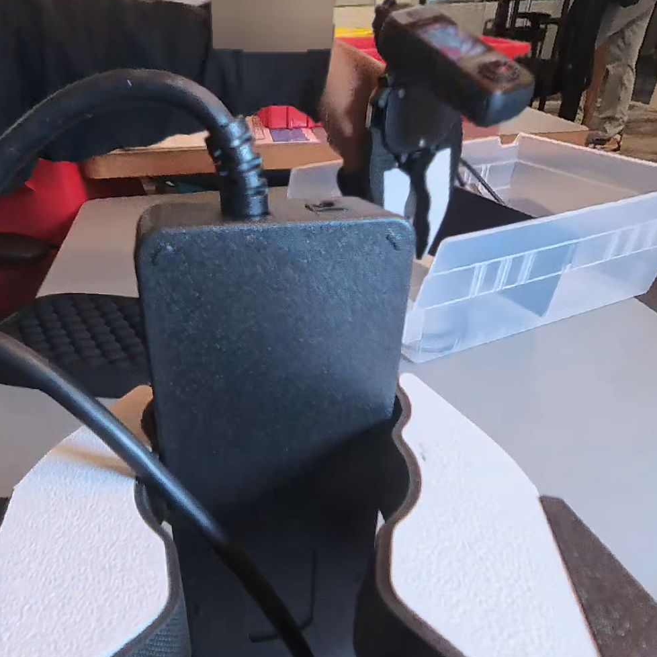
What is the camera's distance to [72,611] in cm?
6.3

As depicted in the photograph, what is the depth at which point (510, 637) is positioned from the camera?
0.213 ft

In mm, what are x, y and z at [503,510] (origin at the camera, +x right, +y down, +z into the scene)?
(28, 31, 88)

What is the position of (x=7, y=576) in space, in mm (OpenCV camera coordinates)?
(-45, 35, 67)

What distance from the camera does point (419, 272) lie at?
0.587 metres

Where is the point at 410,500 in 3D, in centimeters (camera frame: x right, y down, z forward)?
(1.3, 3.0, 8.8)

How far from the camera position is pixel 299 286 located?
0.303 ft

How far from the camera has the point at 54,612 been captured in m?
0.062

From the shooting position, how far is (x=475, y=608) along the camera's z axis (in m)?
0.068

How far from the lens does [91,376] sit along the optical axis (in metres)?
0.373

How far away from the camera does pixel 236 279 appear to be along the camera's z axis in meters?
0.089

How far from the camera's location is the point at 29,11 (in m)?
0.410
